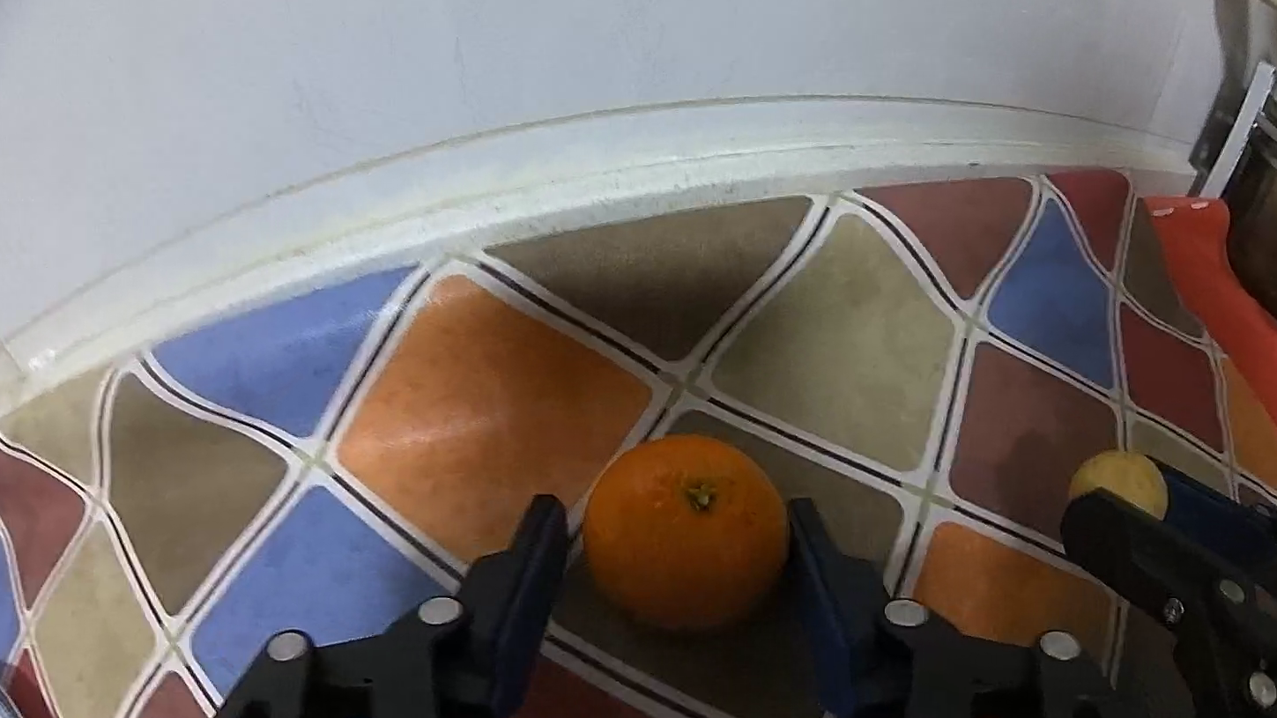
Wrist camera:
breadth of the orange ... 0.041 m
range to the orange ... 0.094 m
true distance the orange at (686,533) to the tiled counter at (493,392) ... 0.068 m
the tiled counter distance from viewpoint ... 0.135 m
